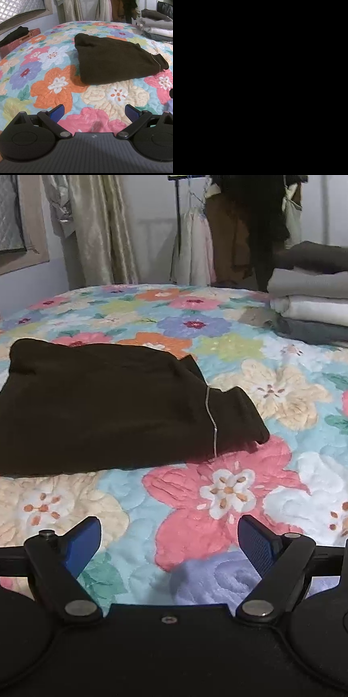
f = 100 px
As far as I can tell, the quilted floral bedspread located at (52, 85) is 280 mm from the camera.
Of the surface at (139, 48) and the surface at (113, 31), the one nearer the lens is the surface at (139, 48).
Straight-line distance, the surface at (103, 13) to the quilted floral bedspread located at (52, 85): 1204 mm.
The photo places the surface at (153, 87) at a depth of 240 mm.
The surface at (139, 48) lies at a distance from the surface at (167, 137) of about 364 mm.
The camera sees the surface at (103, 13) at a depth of 1001 mm.
